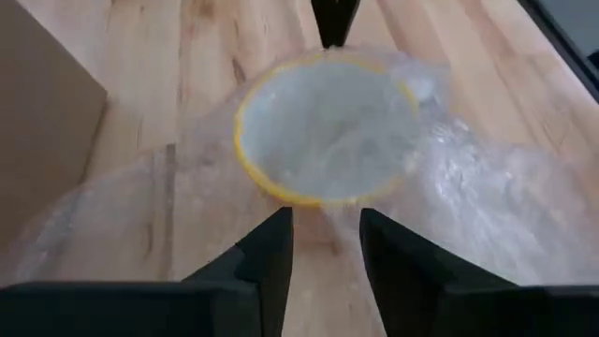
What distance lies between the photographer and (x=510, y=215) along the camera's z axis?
24.3 centimetres

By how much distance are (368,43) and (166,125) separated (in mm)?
241

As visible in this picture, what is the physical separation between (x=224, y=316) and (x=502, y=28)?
42.9 centimetres

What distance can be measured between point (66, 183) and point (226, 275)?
10.26 inches

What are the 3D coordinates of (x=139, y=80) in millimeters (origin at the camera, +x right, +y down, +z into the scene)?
(-183, -102, 340)

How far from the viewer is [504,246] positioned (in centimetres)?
23.1

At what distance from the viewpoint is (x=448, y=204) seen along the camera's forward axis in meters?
0.25

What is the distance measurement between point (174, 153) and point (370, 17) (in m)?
0.28

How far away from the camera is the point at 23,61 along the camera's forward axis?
220mm

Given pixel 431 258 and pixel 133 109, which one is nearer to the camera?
pixel 431 258

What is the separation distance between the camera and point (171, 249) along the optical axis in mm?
247

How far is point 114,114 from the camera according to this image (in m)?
0.32

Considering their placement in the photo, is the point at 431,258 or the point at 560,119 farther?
the point at 560,119

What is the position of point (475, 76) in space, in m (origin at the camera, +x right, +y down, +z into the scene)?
(0.182, -0.099, 0.315)

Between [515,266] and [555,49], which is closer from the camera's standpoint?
[515,266]

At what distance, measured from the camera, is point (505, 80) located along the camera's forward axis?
1.014 ft

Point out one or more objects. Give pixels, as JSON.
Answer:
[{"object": "bubble wrap", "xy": [328, 217]}]

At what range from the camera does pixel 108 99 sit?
0.33m
